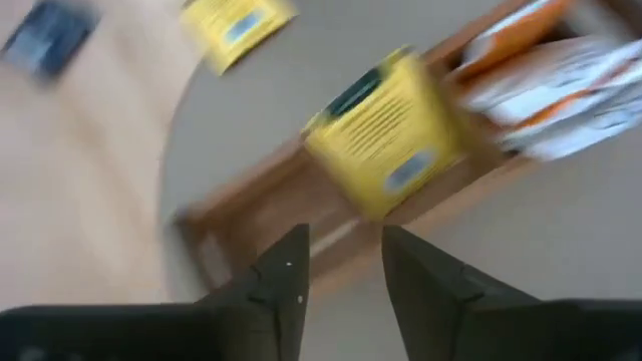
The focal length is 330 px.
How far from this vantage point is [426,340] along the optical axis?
0.244ft

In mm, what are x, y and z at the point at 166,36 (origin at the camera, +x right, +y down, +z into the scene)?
(-125, -119, 265)

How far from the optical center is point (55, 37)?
27.7cm

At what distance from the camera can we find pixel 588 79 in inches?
5.19

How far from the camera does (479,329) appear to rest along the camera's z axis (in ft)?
0.18

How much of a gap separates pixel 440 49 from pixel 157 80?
0.21 meters

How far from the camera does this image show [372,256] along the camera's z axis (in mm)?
159

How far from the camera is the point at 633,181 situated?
0.19 metres

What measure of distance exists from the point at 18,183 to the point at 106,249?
106 mm

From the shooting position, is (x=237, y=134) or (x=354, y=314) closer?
(x=354, y=314)

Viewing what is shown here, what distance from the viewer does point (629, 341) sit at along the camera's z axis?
36mm

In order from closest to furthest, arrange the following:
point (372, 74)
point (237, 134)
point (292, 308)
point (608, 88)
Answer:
1. point (292, 308)
2. point (608, 88)
3. point (372, 74)
4. point (237, 134)

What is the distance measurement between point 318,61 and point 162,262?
0.18 metres

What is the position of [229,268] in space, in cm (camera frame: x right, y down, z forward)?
(-5.1, 4.9, 18.6)

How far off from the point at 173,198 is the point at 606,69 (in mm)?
255

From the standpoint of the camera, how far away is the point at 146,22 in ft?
0.89

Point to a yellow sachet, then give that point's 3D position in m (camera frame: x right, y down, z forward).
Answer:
(386, 136), at (0.037, -0.024, 0.175)

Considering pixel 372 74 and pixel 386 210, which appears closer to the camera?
pixel 372 74
